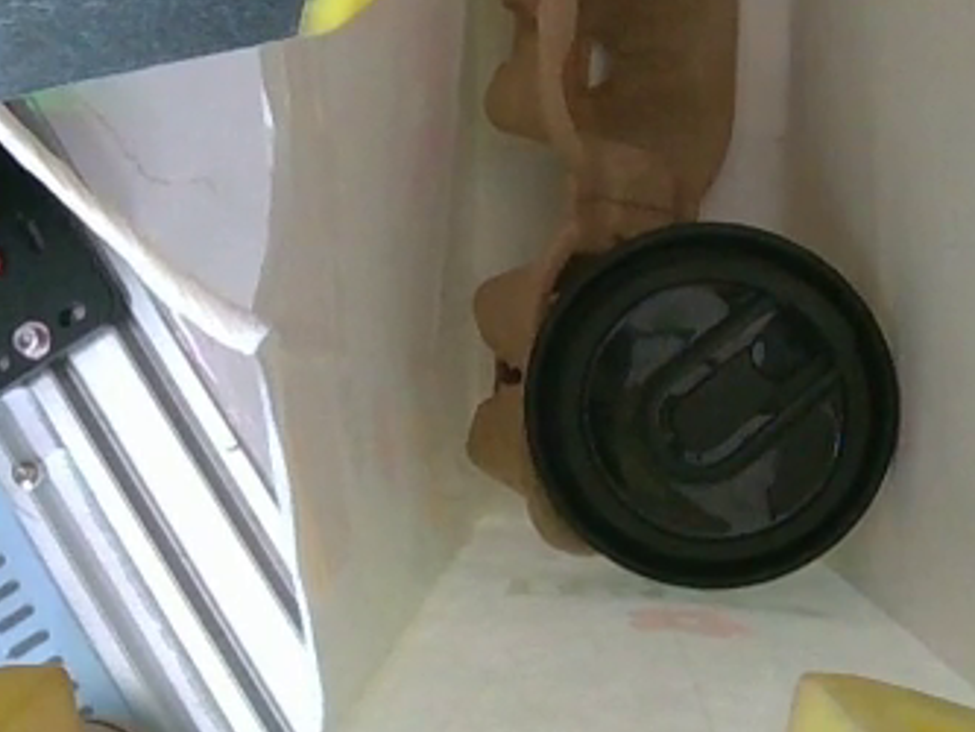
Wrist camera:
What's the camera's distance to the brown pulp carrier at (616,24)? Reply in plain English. 393 mm, roughly.
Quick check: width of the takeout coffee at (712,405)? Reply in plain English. My estimate is 87 mm.
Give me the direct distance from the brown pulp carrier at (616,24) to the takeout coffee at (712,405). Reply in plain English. Approximately 173 mm.
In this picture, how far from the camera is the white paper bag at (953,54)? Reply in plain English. Close to 224 mm.
